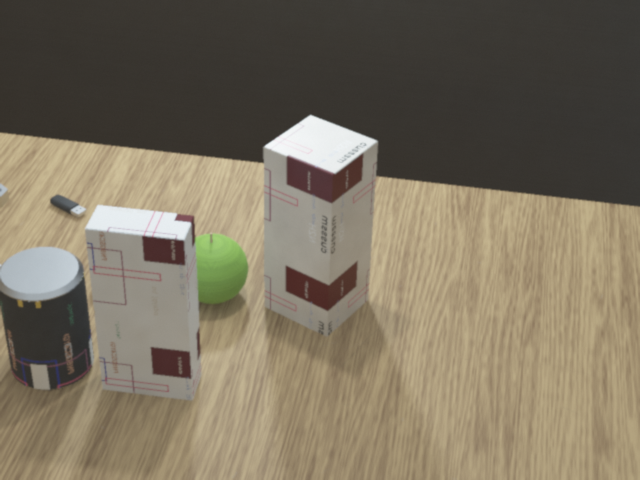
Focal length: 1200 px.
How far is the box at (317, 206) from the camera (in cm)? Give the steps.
Actual span ≈ 19.8 cm
Edges: (310, 328), (322, 120)
Span in the image = sqrt((322 - 310)^2 + (328 - 120)^2) = 208 px
Depth = focal length * actual span / span in the image = 1200 * 19.8 / 208 = 114.2 cm
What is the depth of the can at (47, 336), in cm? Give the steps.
Actual span ≈ 12.6 cm
Edges: (37, 247), (53, 389)
Span in the image = sqrt((53 - 37)^2 + (389 - 247)^2) = 143 px
Depth = focal length * actual span / span in the image = 1200 * 12.6 / 143 = 105.7 cm
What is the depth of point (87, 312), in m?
1.06
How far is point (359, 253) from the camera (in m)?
1.13
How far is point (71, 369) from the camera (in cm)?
106.1
